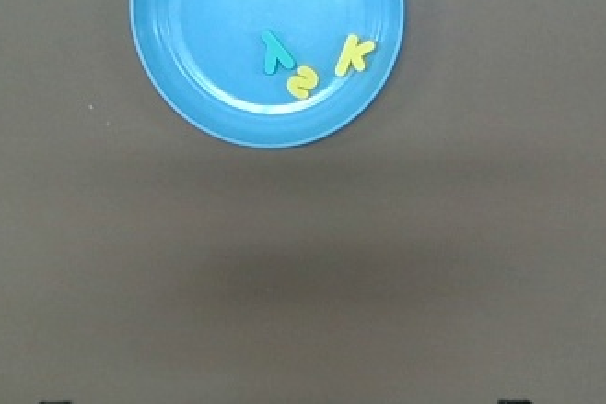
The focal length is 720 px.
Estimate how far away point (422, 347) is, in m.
0.59
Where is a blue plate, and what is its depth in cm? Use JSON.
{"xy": [268, 10], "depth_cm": 53.3}
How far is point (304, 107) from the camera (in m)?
0.54
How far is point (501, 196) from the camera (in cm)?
56.2
